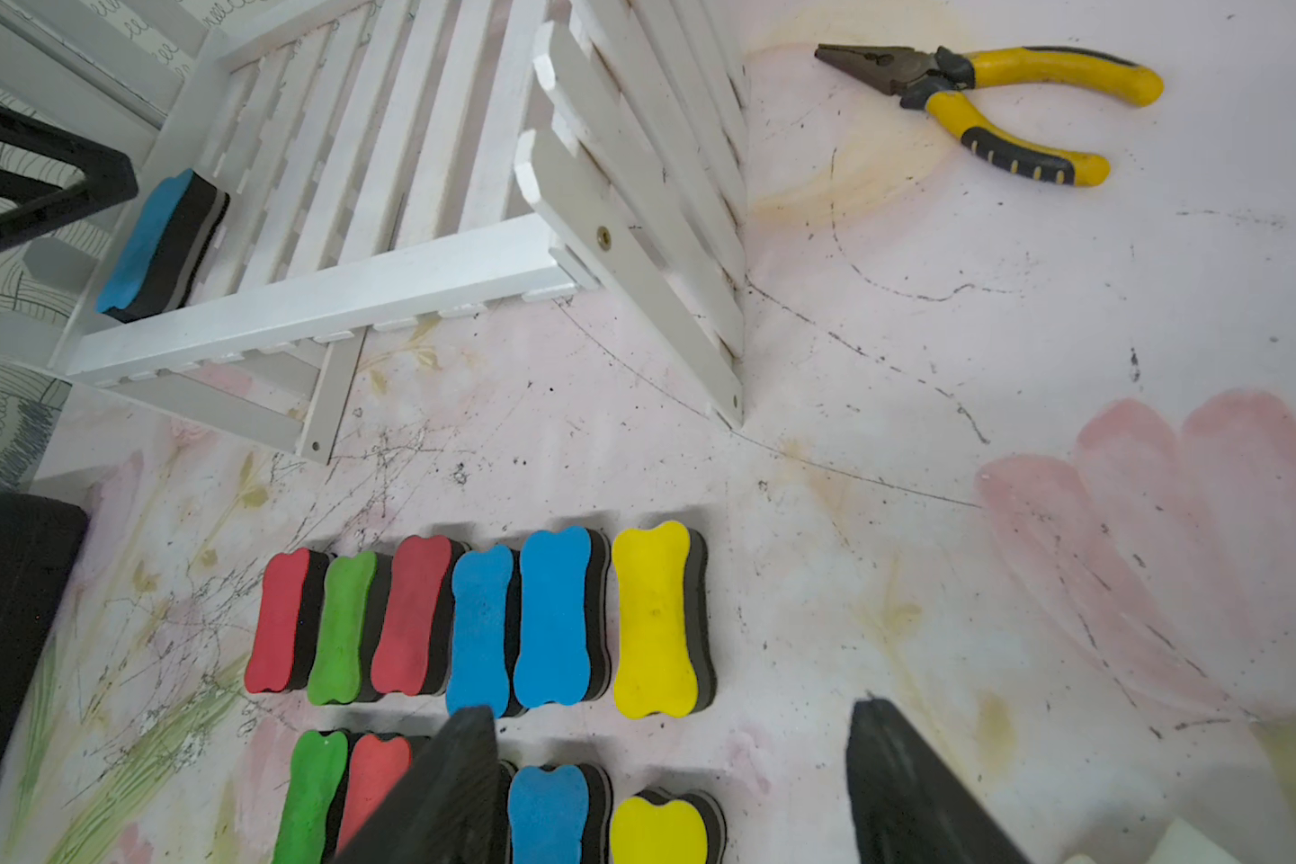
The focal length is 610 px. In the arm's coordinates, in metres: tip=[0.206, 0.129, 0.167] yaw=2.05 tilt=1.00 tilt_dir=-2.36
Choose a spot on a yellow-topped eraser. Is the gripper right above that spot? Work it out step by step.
Yellow-topped eraser: at (665, 681)
Where the gripper would land: (842, 727)
Offset right in the image ~ -0.063 m
Offset up in the image ~ 0.015 m
Image right, in the arm's axes = (cos(yaw), sin(yaw)) = (cos(2.05), sin(2.05)) = (-0.461, 0.887)
Image up, in the arm's axes = (-sin(yaw), cos(yaw)) = (-0.887, -0.461)
Move = offset right * image right + offset up * image up = -0.063 * (-0.461, 0.887) + 0.015 * (-0.887, -0.461) = (0.016, -0.063) m
New position = tip + move = (0.206, 0.129) + (0.016, -0.063) = (0.222, 0.066) m
Distance to move = sqrt(0.016**2 + (-0.063)**2) = 0.065 m
Lined up (within 0.02 m)? 0.065 >= 0.02, so no
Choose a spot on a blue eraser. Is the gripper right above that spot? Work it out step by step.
Blue eraser: at (485, 575)
Where the gripper would land: (842, 727)
Offset right in the image ~ -0.160 m
Offset up in the image ~ 0.059 m
Image right, in the arm's axes = (cos(yaw), sin(yaw)) = (cos(2.05), sin(2.05)) = (-0.461, 0.887)
Image up, in the arm's axes = (-sin(yaw), cos(yaw)) = (-0.887, -0.461)
Move = offset right * image right + offset up * image up = -0.160 * (-0.461, 0.887) + 0.059 * (-0.887, -0.461) = (0.021, -0.169) m
New position = tip + move = (0.206, 0.129) + (0.021, -0.169) = (0.227, -0.040) m
Distance to move = sqrt(0.021**2 + (-0.169)**2) = 0.170 m
Lined up (within 0.02 m)? 0.170 >= 0.02, so no
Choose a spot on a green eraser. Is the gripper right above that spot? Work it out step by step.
Green eraser: at (323, 752)
Where the gripper would land: (842, 727)
Offset right in the image ~ -0.248 m
Offset up in the image ~ -0.014 m
Image right, in the arm's axes = (cos(yaw), sin(yaw)) = (cos(2.05), sin(2.05)) = (-0.461, 0.887)
Image up, in the arm's axes = (-sin(yaw), cos(yaw)) = (-0.887, -0.461)
Move = offset right * image right + offset up * image up = -0.248 * (-0.461, 0.887) + (-0.014) * (-0.887, -0.461) = (0.127, -0.214) m
New position = tip + move = (0.206, 0.129) + (0.127, -0.214) = (0.333, -0.085) m
Distance to move = sqrt(0.127**2 + (-0.214)**2) = 0.249 m
Lined up (within 0.02 m)? 0.249 >= 0.02, so no
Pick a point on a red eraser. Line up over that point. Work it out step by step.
Red eraser: at (292, 591)
Where the gripper would land: (842, 727)
Offset right in the image ~ -0.296 m
Offset up in the image ~ 0.061 m
Image right, in the arm's axes = (cos(yaw), sin(yaw)) = (cos(2.05), sin(2.05)) = (-0.461, 0.887)
Image up, in the arm's axes = (-sin(yaw), cos(yaw)) = (-0.887, -0.461)
Move = offset right * image right + offset up * image up = -0.296 * (-0.461, 0.887) + 0.061 * (-0.887, -0.461) = (0.082, -0.291) m
New position = tip + move = (0.206, 0.129) + (0.082, -0.291) = (0.288, -0.162) m
Distance to move = sqrt(0.082**2 + (-0.291)**2) = 0.302 m
Lined up already (within 0.02 m)? 0.302 >= 0.02, so no
